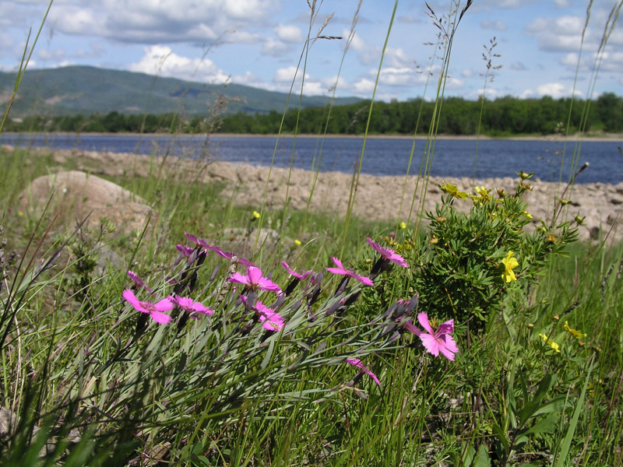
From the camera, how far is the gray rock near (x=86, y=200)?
2620 millimeters, roughly.
